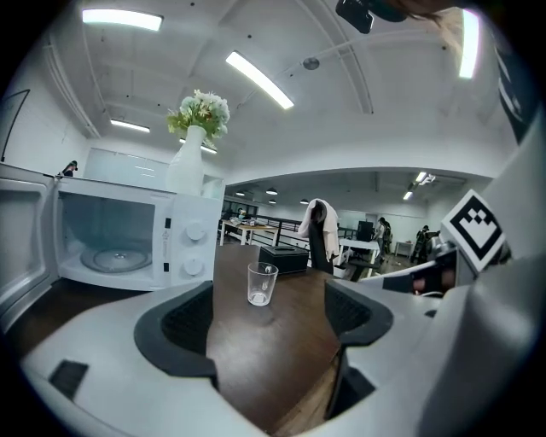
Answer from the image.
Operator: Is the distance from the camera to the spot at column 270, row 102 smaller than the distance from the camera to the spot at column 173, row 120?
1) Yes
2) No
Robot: 2)
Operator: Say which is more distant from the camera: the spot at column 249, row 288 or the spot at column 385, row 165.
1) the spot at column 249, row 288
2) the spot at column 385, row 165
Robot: 2)
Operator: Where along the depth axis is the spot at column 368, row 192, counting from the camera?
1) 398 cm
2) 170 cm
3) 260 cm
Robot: 1)
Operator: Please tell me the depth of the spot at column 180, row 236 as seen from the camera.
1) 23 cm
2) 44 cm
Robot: 1)
